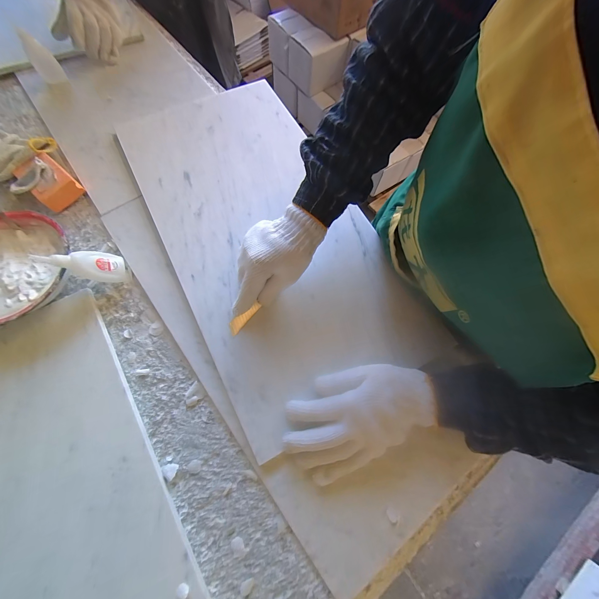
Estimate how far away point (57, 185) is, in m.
0.406
